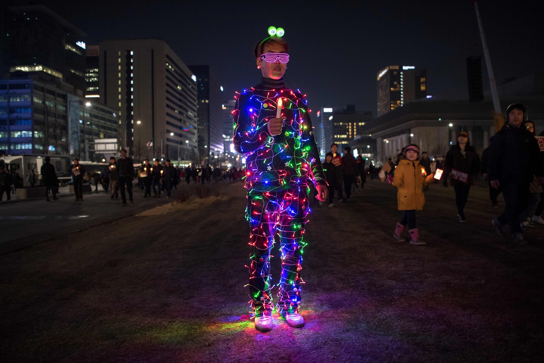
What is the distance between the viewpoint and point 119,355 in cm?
257

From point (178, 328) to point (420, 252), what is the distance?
374 centimetres

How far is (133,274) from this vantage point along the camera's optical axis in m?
4.74

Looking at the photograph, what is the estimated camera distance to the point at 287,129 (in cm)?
309

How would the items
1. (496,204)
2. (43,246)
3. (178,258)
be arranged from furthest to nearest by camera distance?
(496,204) > (43,246) > (178,258)

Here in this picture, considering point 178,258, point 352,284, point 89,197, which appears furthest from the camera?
point 89,197

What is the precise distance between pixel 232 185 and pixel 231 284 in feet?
96.9

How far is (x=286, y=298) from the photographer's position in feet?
10.2

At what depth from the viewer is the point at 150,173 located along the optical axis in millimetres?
19797

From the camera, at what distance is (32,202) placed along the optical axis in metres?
17.8

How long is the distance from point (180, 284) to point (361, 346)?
7.38 feet

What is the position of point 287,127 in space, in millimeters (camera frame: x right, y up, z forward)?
(121, 412, 3090)

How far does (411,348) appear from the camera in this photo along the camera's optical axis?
259 centimetres

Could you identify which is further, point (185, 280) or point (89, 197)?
point (89, 197)

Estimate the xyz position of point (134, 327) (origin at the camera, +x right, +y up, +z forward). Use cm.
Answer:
(-104, -111, 306)

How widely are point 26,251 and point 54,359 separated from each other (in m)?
4.50

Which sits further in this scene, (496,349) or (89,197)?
(89,197)

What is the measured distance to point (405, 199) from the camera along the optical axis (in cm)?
615

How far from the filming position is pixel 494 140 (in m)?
6.02

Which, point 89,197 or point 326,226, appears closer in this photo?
point 326,226

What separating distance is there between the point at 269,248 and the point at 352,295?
1.11 m

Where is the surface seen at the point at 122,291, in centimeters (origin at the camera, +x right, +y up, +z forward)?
(-150, -110, 403)

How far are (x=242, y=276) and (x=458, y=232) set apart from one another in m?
4.40
